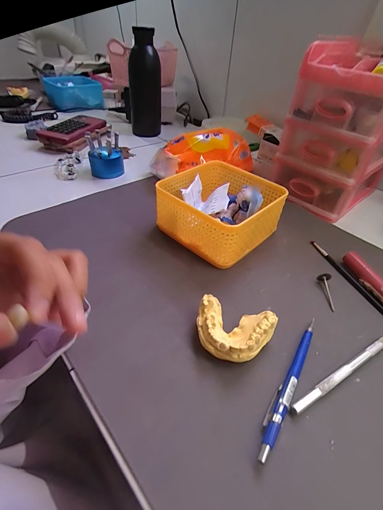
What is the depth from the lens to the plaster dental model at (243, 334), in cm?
24.7
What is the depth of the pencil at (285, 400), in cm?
22.5
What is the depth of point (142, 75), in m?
0.604
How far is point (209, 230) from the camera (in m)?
0.334
